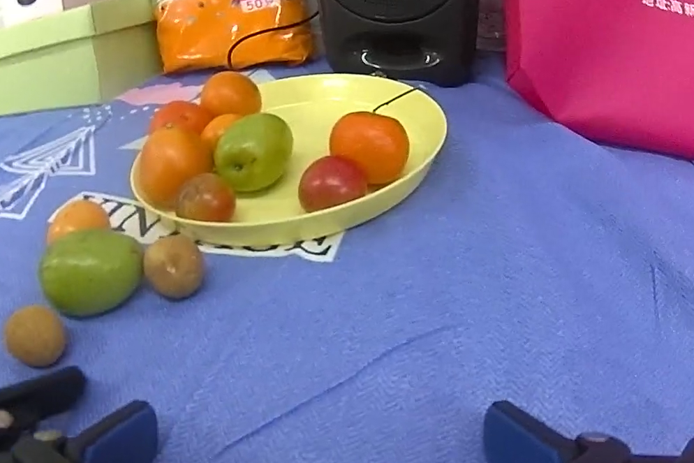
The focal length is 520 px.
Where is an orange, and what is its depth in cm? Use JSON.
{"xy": [174, 155], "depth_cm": 26.5}
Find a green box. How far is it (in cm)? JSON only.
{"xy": [74, 57], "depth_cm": 40.8}
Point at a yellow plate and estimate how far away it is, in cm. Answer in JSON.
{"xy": [311, 101], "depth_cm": 36.3}
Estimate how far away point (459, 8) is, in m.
0.338
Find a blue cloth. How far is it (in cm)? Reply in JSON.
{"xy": [648, 300], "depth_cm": 18.2}
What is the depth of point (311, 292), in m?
0.211
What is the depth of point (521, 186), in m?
0.252
